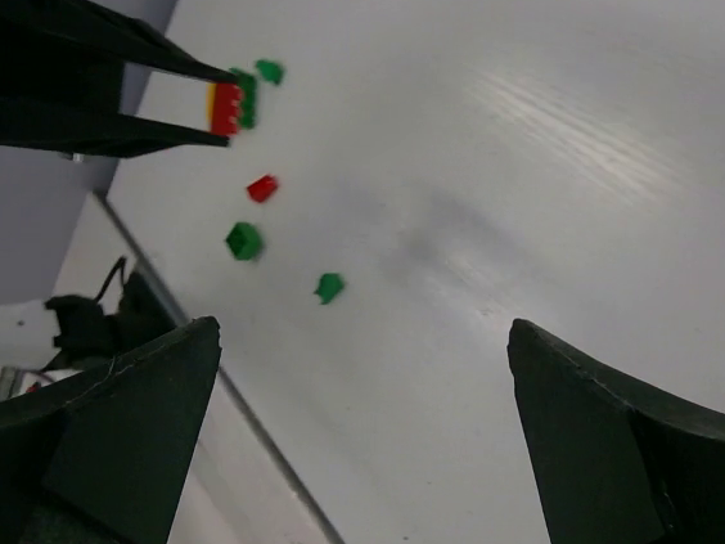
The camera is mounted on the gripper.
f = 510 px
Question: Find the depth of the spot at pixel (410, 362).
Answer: 45.5 centimetres

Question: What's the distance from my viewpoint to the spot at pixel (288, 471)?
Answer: 55.3 centimetres

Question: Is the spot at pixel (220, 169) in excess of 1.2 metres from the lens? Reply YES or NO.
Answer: NO

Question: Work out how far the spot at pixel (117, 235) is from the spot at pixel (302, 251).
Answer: 39.1 centimetres

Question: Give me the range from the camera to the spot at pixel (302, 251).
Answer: 54.0 centimetres

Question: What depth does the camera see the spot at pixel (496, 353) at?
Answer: 40.4 centimetres

